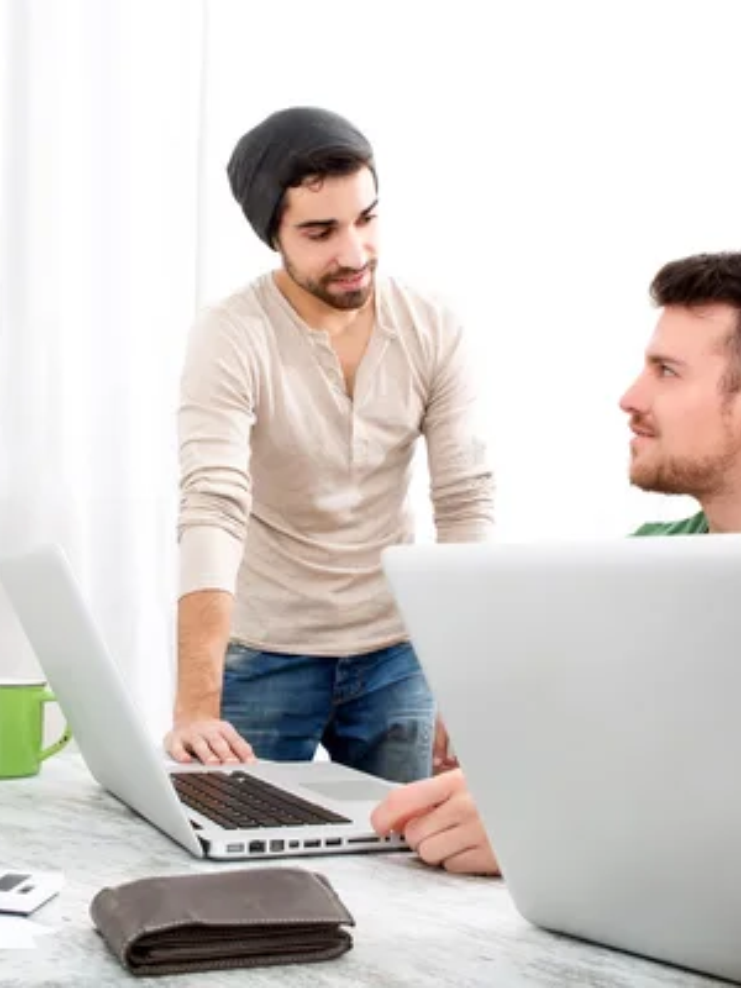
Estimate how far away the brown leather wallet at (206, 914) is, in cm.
72.4
